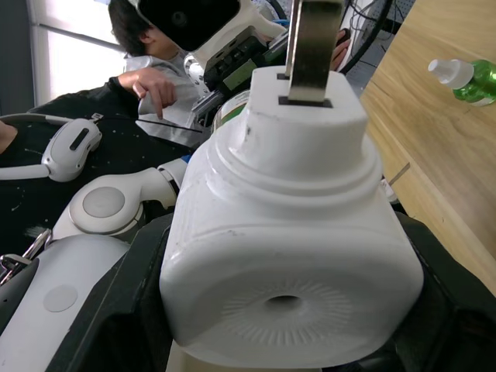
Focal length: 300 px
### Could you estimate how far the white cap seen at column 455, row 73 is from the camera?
approximately 32.5 cm

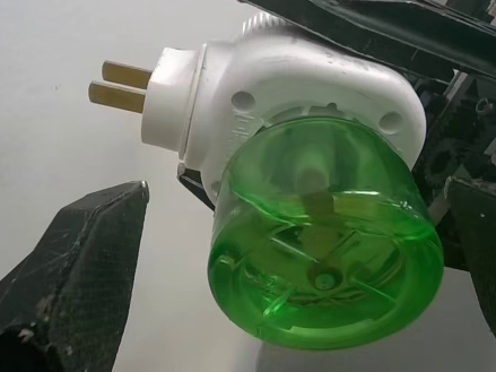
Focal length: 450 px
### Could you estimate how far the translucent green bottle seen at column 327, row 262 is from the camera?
approximately 8.8 cm

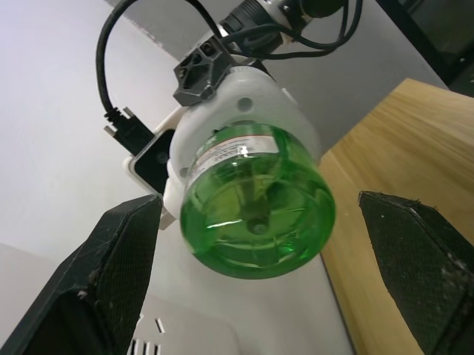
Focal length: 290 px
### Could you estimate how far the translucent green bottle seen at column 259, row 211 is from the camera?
approximately 10.0 cm

